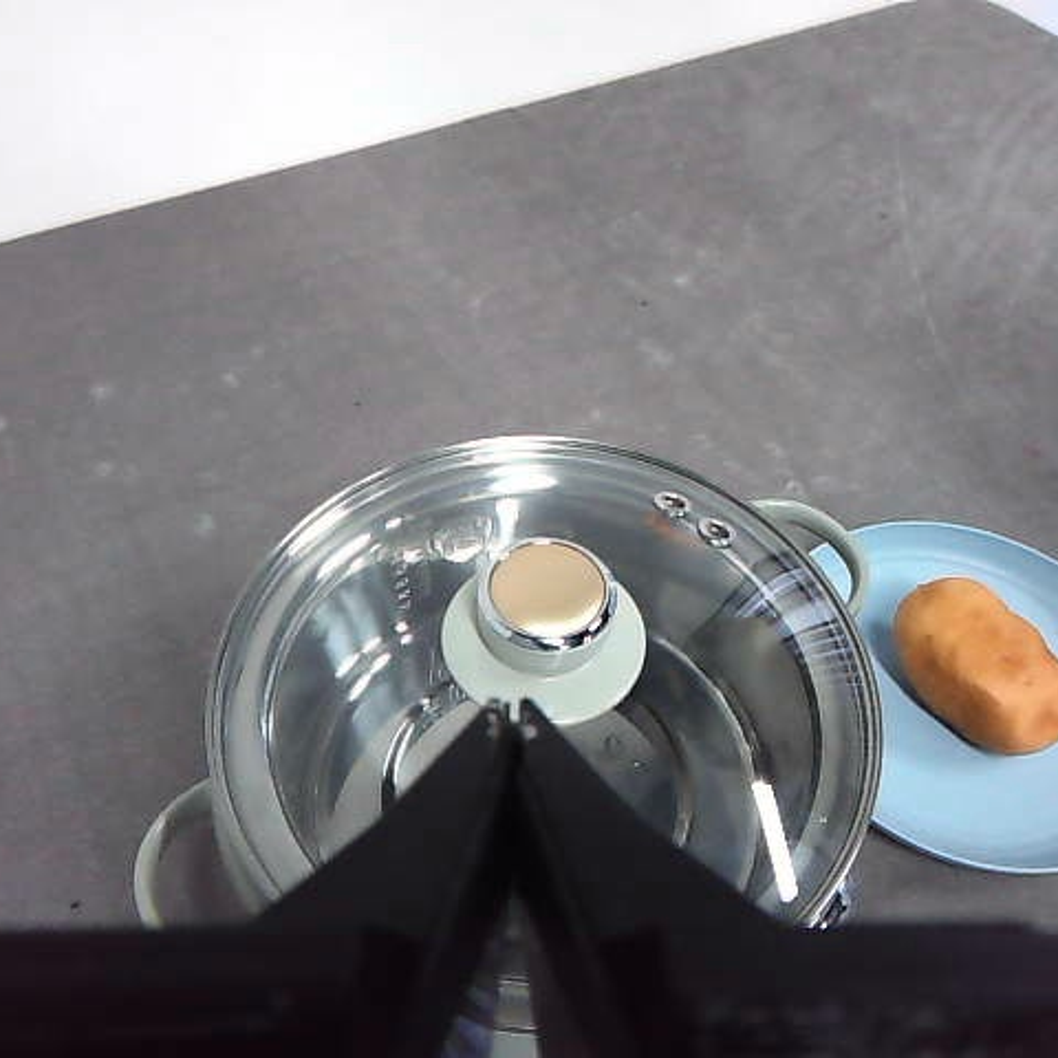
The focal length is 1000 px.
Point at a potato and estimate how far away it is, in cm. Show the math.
Position in the image: (981, 666)
Edges: (942, 717), (1022, 620)
Size in pixels = √((1022 − 942)² + (717 − 620)²) = 126 px
Actual size ≈ 6.0 cm
Depth = focal length × actual size ÷ size in pixels = 1000 × 6.0 ÷ 126 = 47.6 cm
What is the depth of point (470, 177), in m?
0.833
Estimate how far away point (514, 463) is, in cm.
44.2
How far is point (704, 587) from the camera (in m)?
0.420
